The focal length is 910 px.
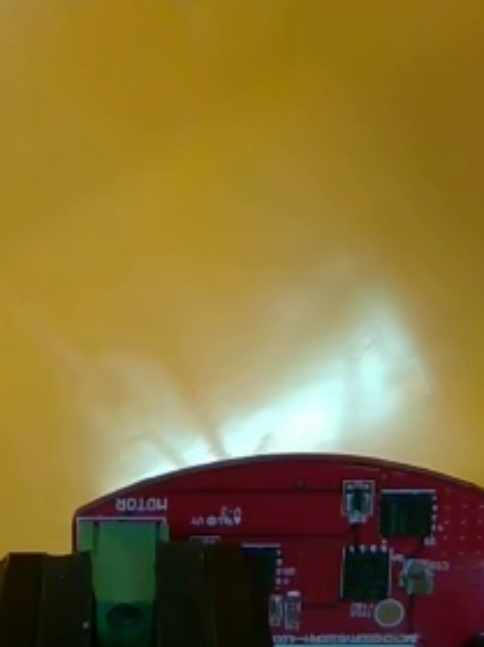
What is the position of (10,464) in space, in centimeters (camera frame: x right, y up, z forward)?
(-7.2, -4.3, 28.7)

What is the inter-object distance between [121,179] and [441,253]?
0.293 ft

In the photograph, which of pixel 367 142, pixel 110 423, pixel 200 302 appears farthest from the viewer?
pixel 110 423

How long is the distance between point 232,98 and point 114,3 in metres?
0.04

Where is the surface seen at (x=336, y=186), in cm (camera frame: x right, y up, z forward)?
(2.5, 3.6, 24.2)

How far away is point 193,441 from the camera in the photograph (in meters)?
0.29

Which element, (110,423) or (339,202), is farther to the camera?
(110,423)

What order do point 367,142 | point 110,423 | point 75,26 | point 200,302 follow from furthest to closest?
point 110,423 > point 200,302 > point 367,142 > point 75,26

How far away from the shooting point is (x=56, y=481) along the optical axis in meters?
0.29

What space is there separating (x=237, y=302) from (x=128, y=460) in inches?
2.55

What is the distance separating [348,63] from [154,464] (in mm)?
137

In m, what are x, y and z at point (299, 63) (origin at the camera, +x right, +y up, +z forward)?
(0.015, 0.064, 0.223)

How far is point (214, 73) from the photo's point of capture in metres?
0.22

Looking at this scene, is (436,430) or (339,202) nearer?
(339,202)

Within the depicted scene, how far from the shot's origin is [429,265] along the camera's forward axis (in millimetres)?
258

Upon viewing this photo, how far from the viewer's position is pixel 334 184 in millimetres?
242

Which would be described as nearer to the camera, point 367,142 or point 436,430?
point 367,142

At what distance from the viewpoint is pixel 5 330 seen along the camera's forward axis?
10.22 inches

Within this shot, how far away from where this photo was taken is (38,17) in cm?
21.0

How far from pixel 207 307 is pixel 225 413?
0.04m

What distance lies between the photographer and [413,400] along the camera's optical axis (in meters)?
0.28

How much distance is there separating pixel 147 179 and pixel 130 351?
0.179 ft

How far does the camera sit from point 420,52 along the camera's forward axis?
0.734ft
